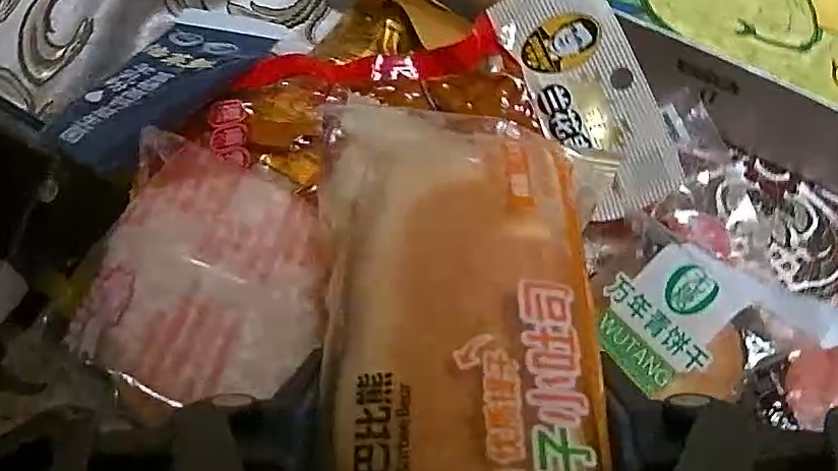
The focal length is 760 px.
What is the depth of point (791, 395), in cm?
18.9
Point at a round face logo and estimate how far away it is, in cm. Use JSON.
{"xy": [563, 42], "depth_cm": 24.0}
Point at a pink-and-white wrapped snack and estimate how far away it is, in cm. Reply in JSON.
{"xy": [208, 285], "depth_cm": 16.1}
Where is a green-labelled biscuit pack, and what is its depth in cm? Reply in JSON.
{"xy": [676, 305], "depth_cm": 18.0}
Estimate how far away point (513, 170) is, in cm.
14.5
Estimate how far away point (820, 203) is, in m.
0.254
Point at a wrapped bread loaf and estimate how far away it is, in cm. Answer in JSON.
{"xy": [463, 336], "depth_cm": 11.6}
